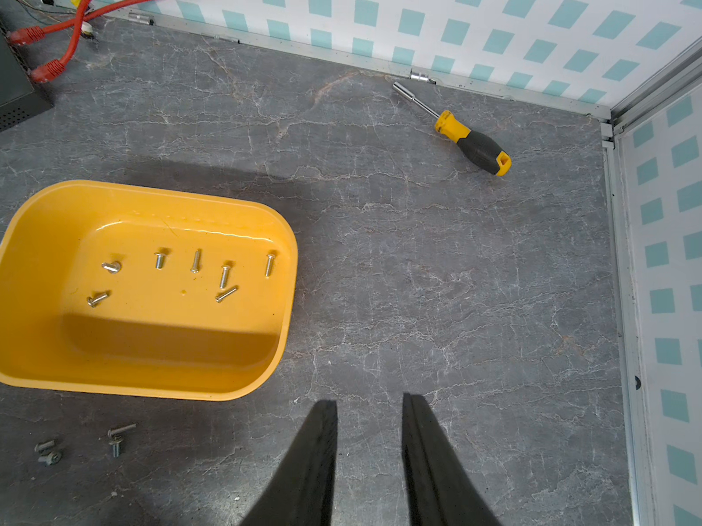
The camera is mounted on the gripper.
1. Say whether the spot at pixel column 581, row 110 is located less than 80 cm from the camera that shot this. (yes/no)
Yes.
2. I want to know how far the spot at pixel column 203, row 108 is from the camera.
Maybe 38.1 cm.
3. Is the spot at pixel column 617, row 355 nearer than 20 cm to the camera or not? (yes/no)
No.
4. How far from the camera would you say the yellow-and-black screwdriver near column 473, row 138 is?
The depth is 36.7 cm.
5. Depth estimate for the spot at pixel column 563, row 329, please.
The depth is 35.3 cm.
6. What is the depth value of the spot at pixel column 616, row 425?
Roughly 33.4 cm.
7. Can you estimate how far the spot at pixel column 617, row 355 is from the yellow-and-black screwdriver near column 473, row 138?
That's roughly 31.4 cm.
